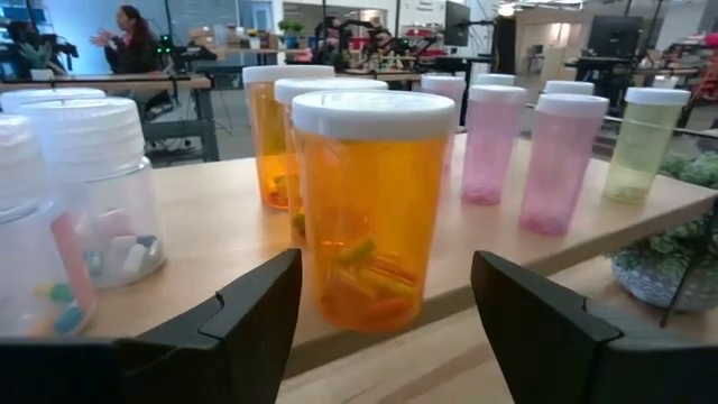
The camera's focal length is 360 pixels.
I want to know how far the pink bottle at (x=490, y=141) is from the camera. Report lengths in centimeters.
19.1 cm
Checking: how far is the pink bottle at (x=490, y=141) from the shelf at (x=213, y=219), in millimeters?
148 mm
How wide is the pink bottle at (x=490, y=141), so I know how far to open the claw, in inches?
0.9 in
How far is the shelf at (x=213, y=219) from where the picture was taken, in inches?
7.2 in
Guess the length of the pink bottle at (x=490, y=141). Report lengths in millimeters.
65 mm
